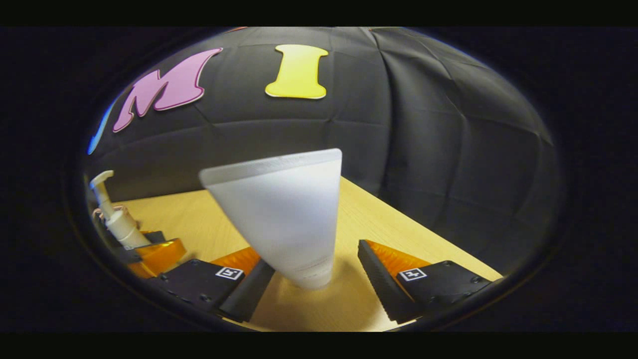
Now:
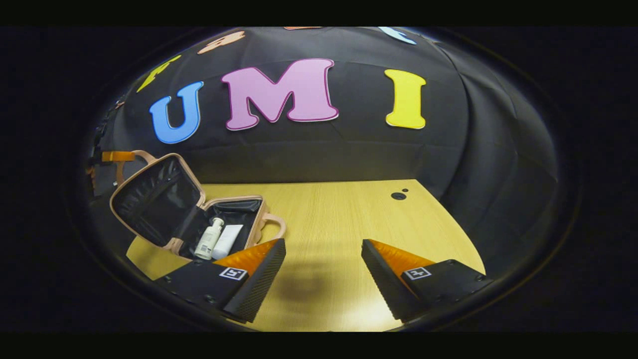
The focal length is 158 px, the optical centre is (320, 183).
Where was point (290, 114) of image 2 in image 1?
[156, 104]
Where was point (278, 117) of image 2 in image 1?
[146, 110]
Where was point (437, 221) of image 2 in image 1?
[375, 220]
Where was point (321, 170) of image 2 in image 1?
[193, 173]
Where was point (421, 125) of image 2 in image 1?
[320, 95]
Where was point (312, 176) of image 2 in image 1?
[186, 183]
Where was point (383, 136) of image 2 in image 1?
[266, 113]
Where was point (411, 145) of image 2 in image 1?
[312, 122]
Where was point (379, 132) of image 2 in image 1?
[258, 108]
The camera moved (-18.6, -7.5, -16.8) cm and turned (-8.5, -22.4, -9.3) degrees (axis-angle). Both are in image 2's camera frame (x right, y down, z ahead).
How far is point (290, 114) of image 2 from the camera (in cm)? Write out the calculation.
In image 1: (156, 104)
Lens distortion: too large to triangulate
Depth ≈ 44.4 cm
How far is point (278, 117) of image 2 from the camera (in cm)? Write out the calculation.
In image 1: (146, 110)
Lens distortion: too large to triangulate
Depth ≈ 44.8 cm
